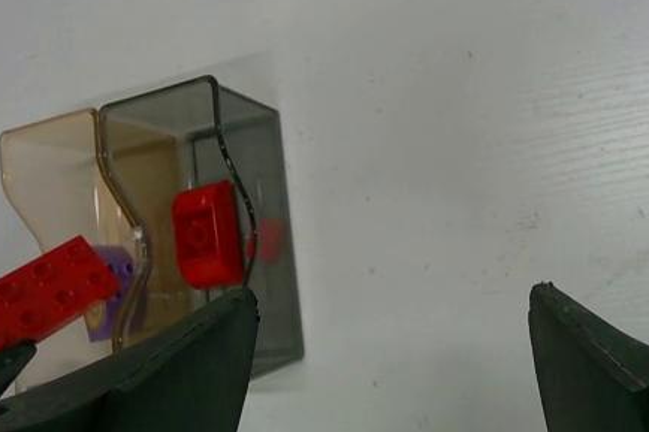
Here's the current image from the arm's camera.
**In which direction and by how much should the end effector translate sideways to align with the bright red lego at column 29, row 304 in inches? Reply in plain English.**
Compared with the fingertips, the bright red lego at column 29, row 304 sits off to the side by 6.4 inches to the left.

